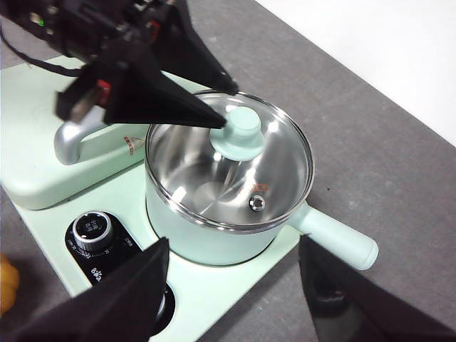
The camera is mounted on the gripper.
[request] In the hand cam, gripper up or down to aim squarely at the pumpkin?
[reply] down
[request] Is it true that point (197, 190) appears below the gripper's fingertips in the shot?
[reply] no
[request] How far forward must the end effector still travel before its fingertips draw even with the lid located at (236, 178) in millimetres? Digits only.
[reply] 192
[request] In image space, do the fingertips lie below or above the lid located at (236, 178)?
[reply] below
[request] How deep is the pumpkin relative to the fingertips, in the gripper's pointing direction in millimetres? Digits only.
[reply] 136
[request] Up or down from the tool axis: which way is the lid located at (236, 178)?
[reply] down
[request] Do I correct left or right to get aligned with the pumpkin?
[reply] left
